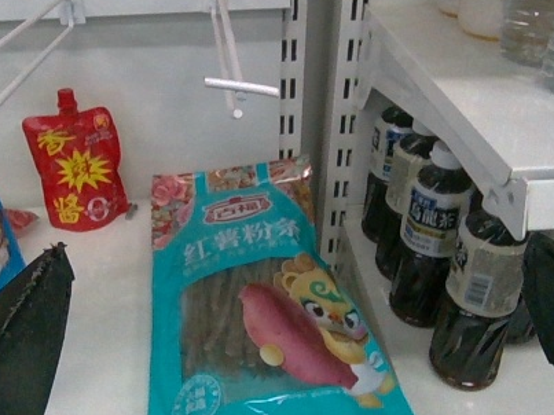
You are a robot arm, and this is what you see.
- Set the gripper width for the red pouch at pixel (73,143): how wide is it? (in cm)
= 9.4
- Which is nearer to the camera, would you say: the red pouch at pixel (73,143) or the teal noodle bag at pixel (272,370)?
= teal noodle bag
